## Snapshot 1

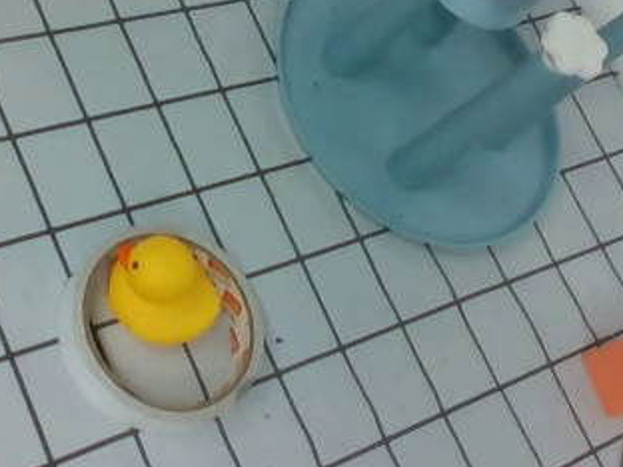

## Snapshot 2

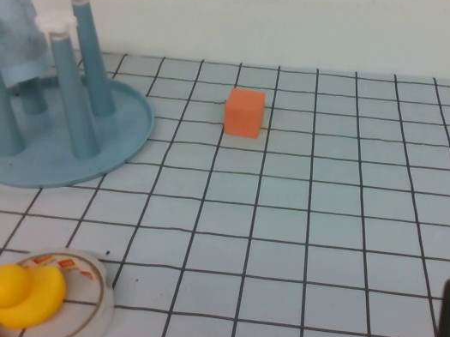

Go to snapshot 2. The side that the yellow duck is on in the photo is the left.
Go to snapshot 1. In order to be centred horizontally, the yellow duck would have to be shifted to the right.
